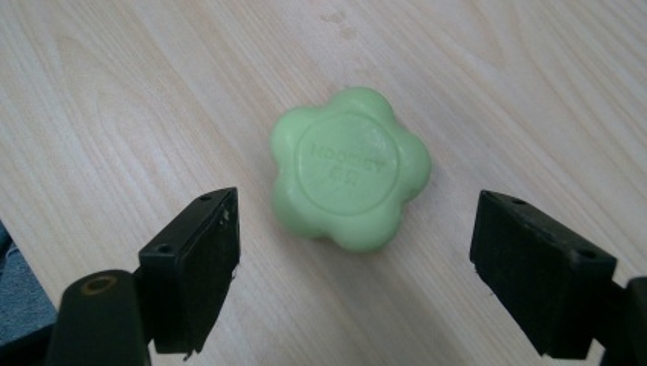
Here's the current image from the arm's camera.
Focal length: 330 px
### Where along the depth axis is the green soap, counting from the camera? Tell me briefly.
It's about 12.3 cm away.

### how wide would u say the green soap is
Tell me briefly.
Just about 5.7 cm.

